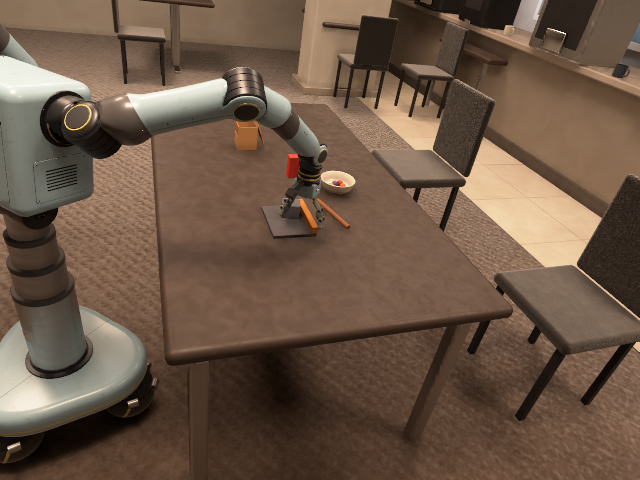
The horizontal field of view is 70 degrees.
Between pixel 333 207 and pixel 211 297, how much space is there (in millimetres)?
623

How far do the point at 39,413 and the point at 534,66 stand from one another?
444.1 cm

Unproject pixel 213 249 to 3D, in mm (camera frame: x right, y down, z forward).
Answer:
(-306, 27, 1320)

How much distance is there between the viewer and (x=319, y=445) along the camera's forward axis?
166.9 cm

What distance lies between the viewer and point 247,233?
4.630 feet

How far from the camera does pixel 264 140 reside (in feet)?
6.649

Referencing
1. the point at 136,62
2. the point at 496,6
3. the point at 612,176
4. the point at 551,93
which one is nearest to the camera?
the point at 612,176

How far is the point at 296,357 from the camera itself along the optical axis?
6.541 ft

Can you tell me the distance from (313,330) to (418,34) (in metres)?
5.686

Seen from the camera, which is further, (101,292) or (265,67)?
(265,67)

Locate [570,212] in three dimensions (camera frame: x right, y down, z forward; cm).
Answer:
(195.7, -21.5, 358.7)

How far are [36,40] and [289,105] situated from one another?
18.897ft

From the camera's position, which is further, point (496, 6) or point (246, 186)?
point (496, 6)

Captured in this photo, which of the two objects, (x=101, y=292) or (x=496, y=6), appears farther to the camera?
(x=496, y=6)

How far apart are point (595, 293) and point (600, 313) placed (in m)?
0.134

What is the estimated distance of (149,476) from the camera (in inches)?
58.78

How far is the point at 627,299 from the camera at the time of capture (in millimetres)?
1825

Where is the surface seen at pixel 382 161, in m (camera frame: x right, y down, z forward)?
(0.372, -0.468, 2.735)

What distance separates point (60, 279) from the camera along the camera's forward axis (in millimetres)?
1317

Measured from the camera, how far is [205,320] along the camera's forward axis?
3.566 feet

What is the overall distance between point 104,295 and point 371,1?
4.150 m

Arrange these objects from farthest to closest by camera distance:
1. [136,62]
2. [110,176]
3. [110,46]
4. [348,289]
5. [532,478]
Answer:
[110,46], [136,62], [110,176], [532,478], [348,289]

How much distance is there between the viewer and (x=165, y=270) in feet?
3.988
